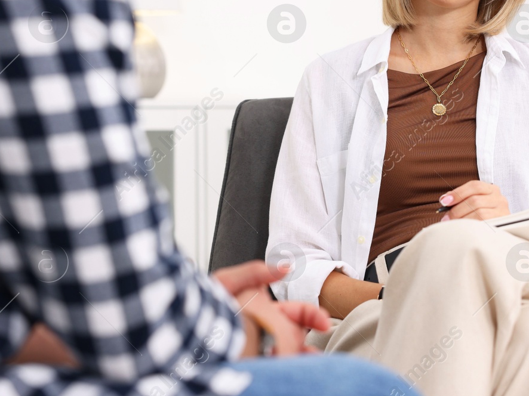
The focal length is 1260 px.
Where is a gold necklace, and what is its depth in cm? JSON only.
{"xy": [439, 95], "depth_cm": 174.4}
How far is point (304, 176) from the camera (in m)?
1.681
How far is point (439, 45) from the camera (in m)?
1.794
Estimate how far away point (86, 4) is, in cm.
101.5
